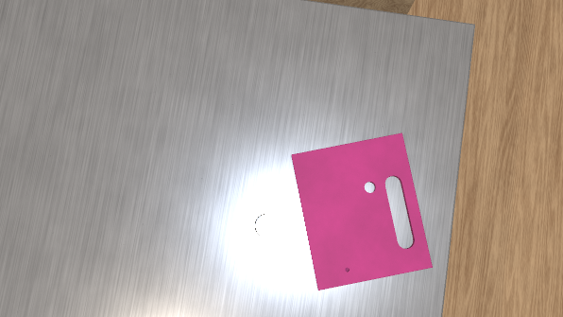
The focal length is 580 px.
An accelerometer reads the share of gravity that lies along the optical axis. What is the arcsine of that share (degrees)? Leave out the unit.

83

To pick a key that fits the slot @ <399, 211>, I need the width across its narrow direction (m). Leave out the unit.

0.018

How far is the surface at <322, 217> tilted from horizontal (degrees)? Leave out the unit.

0

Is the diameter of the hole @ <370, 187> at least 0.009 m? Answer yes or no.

yes

